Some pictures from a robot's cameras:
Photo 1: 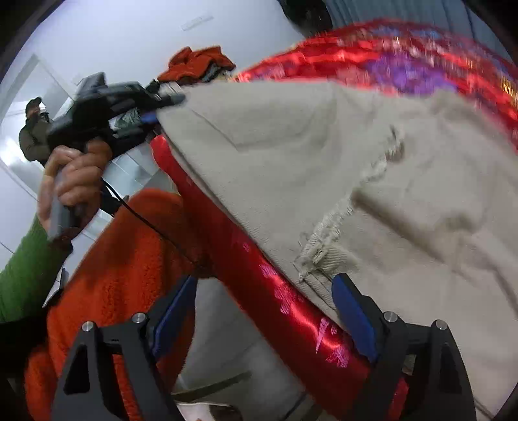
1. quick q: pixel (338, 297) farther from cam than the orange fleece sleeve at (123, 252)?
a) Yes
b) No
b
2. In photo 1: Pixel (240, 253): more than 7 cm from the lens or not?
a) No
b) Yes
b
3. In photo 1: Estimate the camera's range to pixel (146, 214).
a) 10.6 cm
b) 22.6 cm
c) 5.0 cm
b
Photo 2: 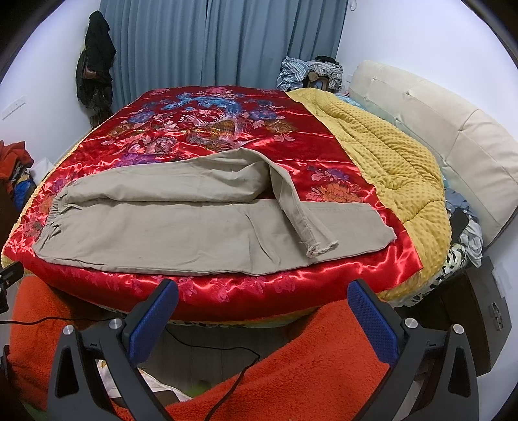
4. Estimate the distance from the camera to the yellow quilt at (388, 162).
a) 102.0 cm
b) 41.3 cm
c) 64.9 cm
c
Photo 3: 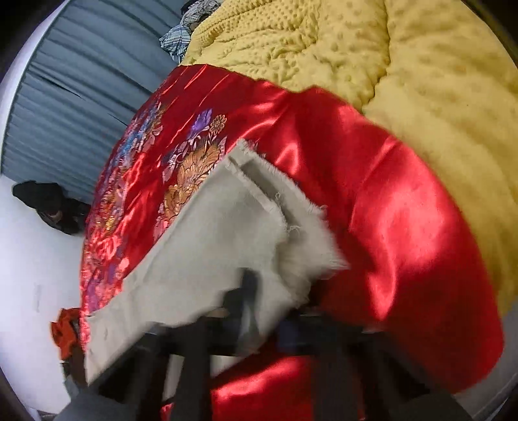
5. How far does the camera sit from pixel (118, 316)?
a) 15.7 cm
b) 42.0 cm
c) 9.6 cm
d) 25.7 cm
d
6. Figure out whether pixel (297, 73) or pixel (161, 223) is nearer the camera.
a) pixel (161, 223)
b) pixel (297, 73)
b
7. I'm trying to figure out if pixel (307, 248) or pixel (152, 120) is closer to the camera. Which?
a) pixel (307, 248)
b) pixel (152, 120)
a
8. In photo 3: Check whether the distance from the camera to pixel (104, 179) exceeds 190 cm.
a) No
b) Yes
a
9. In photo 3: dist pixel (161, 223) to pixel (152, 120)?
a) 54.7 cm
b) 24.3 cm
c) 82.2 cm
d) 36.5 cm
a
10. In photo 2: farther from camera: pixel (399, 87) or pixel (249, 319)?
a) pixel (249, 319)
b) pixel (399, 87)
b
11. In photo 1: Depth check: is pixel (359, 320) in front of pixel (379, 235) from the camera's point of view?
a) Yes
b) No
a
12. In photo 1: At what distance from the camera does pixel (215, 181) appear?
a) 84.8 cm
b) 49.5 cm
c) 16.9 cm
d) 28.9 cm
c
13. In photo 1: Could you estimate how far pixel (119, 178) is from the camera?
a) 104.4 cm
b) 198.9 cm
b
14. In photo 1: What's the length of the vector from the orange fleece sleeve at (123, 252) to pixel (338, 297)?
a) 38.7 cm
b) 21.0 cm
b
